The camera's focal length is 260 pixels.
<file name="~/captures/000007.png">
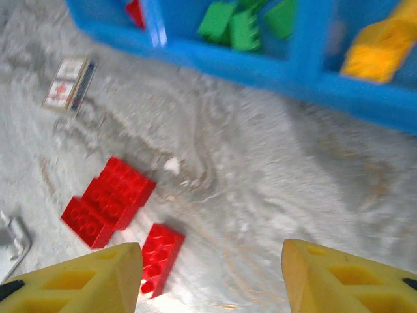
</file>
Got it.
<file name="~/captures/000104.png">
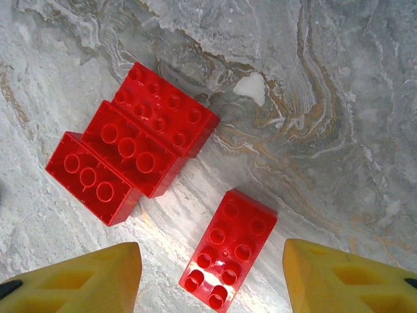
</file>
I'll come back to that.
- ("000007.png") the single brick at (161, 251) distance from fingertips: 169 mm
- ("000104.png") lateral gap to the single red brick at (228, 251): 10 mm to the right
